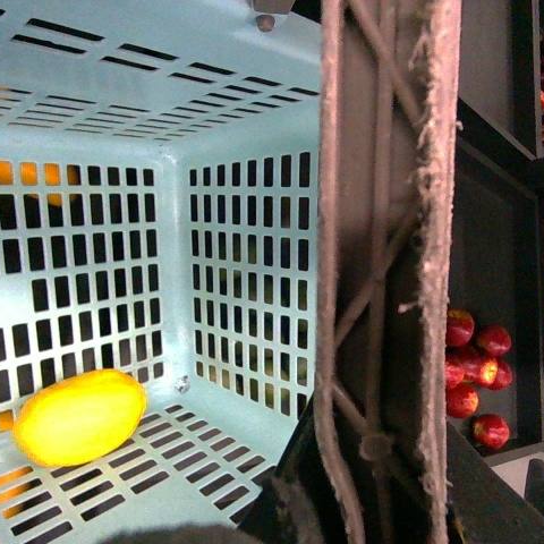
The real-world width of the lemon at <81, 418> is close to 6 centimeters.
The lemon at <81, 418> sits 29 centimeters from the camera.
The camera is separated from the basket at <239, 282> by 33 centimeters.
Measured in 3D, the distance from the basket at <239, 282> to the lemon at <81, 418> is 13 centimeters.
